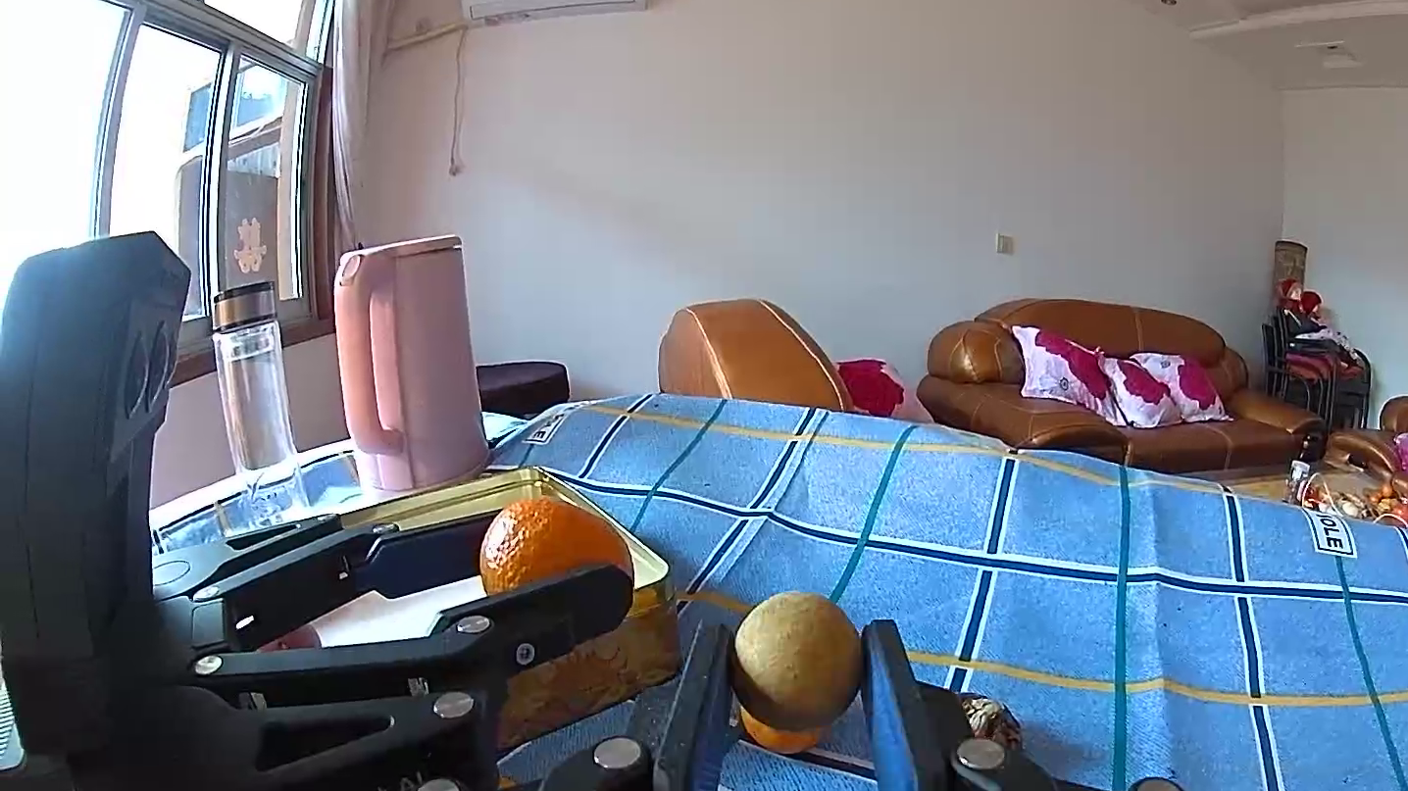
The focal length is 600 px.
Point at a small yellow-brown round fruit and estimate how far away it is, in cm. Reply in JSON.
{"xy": [797, 650], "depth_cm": 10.7}
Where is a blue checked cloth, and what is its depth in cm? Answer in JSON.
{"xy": [1223, 646], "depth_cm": 24.3}
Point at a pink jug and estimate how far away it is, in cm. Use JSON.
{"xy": [405, 354], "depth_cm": 41.9}
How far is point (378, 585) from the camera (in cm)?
14.1
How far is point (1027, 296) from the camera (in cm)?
275.4
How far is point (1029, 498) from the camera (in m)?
0.344
